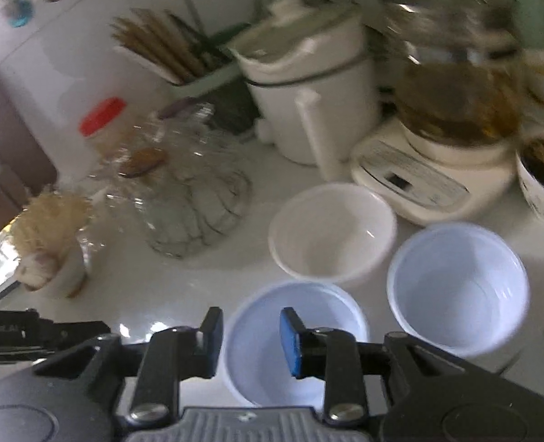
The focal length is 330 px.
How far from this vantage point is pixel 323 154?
1.187 feet

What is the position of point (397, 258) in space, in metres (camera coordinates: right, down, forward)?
(0.102, 0.029, 0.257)

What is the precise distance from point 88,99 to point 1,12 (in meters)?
0.254

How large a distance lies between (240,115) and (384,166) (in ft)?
0.877

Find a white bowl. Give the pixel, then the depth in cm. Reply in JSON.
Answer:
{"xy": [329, 235], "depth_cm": 35.5}

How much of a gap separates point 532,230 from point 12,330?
1.406ft

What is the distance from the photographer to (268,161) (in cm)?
49.4

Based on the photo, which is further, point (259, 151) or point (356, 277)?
point (259, 151)

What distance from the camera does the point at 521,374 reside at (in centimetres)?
19.2

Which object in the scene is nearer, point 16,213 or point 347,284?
point 347,284

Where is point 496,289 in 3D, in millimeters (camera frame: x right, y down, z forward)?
(201, 58, 246)

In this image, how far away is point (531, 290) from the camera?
0.233 metres

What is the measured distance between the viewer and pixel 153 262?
0.427 metres

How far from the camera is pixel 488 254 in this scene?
0.246 metres

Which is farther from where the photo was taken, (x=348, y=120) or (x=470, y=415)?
(x=348, y=120)

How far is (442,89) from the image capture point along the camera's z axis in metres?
0.269

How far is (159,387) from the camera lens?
0.062 meters

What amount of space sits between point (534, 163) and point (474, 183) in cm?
9.0

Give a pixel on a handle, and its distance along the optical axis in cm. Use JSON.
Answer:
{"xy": [317, 129], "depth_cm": 33.7}
